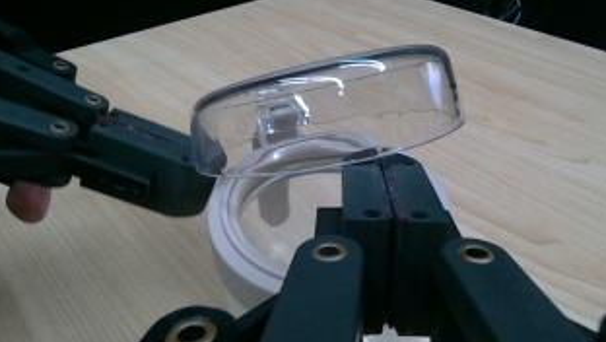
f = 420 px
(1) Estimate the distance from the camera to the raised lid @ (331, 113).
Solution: 4.2 inches
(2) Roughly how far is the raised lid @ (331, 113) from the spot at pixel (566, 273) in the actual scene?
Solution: 7.5 inches
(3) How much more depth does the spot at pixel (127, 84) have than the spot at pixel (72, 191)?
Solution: 4.5 inches
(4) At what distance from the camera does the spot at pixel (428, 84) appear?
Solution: 4.1 inches
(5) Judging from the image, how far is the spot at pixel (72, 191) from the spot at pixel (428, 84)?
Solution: 10.1 inches
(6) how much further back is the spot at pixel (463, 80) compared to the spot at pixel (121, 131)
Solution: 10.1 inches
